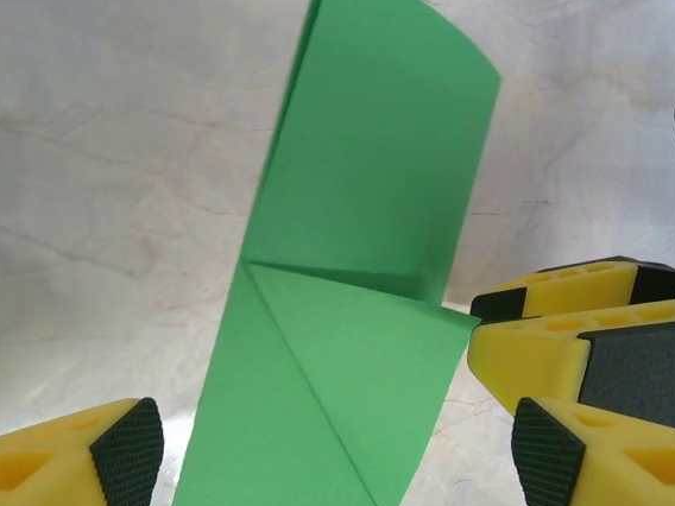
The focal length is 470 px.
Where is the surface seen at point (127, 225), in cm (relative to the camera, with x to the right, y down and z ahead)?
(-5.3, -0.7, 11.6)

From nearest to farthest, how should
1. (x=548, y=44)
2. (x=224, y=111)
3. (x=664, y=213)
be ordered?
1. (x=224, y=111)
2. (x=548, y=44)
3. (x=664, y=213)

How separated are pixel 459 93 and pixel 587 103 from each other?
0.12 meters

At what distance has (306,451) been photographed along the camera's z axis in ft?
0.54

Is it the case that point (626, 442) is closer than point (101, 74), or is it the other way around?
point (626, 442)

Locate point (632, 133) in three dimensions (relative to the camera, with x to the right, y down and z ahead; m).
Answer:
(0.198, -0.080, 0.311)

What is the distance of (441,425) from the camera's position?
8.48 inches

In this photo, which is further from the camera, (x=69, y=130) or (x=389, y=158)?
(x=389, y=158)

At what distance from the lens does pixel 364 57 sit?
15.6cm

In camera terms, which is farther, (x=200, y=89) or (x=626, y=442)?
(x=200, y=89)

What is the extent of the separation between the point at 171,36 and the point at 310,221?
6.6cm

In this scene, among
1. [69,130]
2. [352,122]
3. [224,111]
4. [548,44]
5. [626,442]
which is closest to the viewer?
[626,442]

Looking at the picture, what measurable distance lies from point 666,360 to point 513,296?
0.07 metres

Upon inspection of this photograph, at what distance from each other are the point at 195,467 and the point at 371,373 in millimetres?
70

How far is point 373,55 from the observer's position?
0.16 metres

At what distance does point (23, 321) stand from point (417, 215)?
13.4cm

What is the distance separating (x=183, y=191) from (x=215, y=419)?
0.07 m

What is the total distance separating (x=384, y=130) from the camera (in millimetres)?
167

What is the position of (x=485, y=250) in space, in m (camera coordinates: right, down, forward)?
(0.069, -0.001, 0.218)

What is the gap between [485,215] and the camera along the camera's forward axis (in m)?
0.21

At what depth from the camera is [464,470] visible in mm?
234

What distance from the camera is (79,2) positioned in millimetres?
102

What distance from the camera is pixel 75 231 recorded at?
10.9 cm
